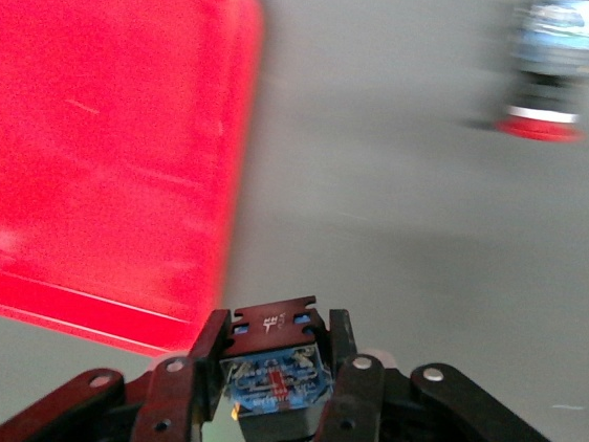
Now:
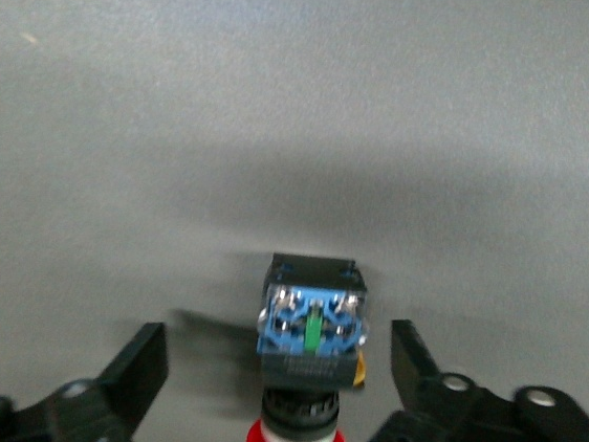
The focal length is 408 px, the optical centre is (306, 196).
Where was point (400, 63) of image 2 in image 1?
out of view
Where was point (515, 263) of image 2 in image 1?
out of view
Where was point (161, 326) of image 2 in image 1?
on the gripper
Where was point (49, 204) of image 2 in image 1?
out of view
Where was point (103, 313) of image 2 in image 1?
[434, 53]
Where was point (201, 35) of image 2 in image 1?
out of view
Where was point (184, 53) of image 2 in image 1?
out of view
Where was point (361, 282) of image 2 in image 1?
moved
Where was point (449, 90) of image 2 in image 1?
out of view
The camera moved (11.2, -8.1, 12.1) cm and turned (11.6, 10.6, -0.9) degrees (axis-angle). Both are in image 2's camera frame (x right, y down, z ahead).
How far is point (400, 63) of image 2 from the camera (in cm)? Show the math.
Match in image 1: out of view, so can't triangulate
Depth ≈ 14.2 cm
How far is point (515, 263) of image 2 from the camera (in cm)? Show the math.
Match in image 1: out of view, so can't triangulate
Depth ≈ 16.1 cm
